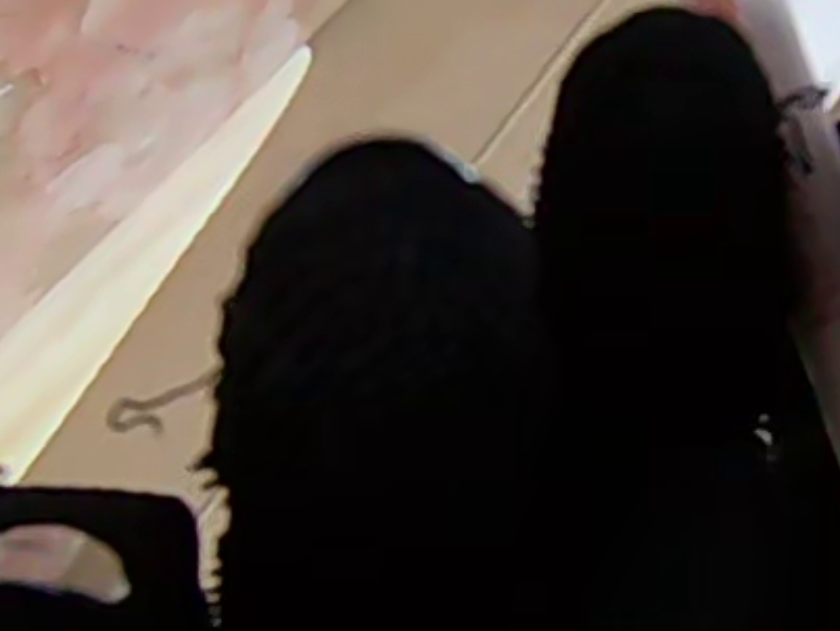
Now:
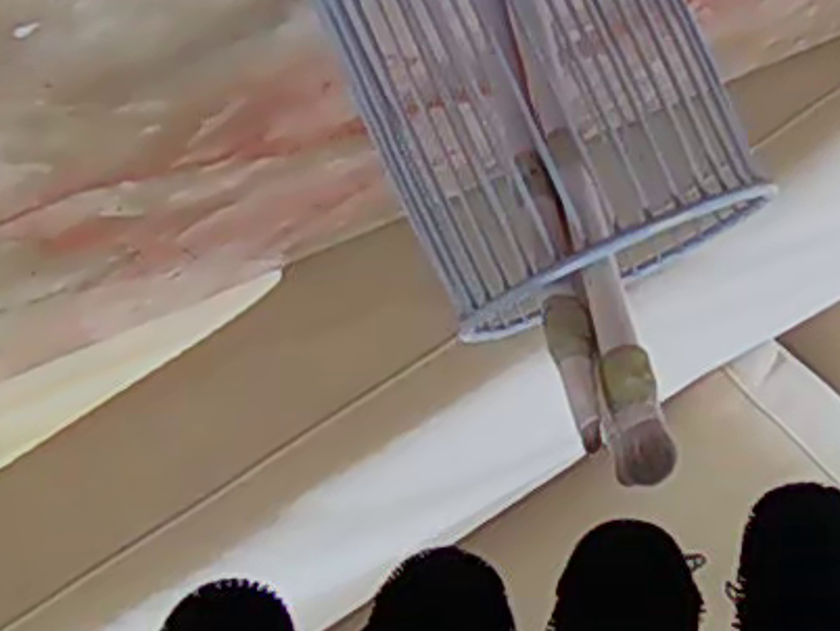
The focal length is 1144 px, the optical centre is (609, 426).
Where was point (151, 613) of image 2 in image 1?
hidden
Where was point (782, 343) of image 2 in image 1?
out of view
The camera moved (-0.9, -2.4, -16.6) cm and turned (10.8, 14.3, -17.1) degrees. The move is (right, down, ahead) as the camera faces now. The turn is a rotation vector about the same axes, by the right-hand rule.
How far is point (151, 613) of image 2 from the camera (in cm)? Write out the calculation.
Same point in image 1: hidden, so can't triangulate
Estimated depth ~ 49.9 cm
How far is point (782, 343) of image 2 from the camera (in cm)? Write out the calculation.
Same point in image 1: out of view, so can't triangulate
Estimated depth ~ 60.6 cm
